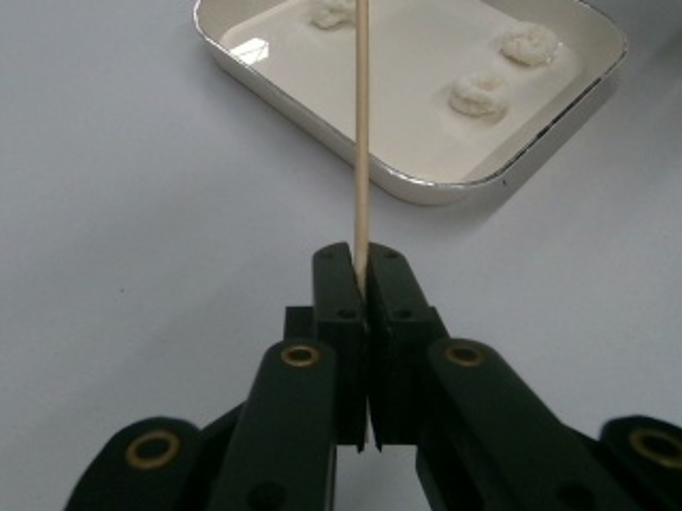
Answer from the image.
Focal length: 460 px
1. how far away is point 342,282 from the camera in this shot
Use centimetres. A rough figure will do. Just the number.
9
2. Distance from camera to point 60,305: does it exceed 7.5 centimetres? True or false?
True.
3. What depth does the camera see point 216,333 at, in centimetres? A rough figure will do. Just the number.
14
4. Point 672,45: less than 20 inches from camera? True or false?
True.
